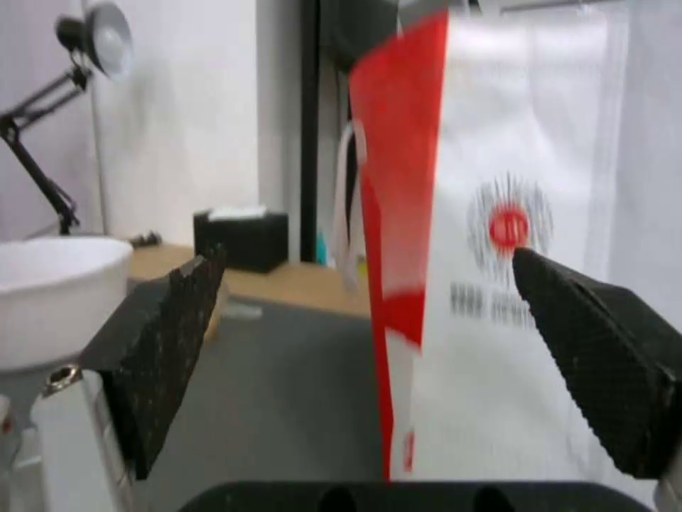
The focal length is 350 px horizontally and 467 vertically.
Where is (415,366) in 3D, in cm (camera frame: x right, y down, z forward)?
(5.2, 6.0, 24.4)

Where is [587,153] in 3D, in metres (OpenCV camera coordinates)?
(0.139, -0.042, 0.195)

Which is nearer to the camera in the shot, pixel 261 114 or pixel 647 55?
pixel 647 55

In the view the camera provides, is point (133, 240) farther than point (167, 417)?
Yes

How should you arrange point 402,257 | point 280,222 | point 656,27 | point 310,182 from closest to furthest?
point 656,27 → point 402,257 → point 280,222 → point 310,182

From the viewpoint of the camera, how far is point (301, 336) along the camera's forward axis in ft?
1.824

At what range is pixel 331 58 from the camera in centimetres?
103.6

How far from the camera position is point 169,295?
0.298ft

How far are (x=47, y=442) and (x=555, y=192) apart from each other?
232mm

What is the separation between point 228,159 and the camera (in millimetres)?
939

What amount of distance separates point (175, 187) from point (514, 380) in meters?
1.001

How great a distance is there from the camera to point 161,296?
0.090 metres

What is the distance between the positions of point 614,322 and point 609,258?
141mm

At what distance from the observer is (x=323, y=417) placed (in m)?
0.397

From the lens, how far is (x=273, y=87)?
0.960m

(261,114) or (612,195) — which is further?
(261,114)

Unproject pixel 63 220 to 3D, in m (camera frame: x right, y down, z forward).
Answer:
(-0.727, -0.064, 0.895)

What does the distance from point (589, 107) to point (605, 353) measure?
156 mm

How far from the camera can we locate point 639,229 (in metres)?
0.186

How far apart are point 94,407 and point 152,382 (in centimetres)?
1.6

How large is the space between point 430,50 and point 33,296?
1.642 ft

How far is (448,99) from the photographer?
22.2 centimetres

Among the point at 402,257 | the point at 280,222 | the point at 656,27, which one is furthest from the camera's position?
the point at 280,222
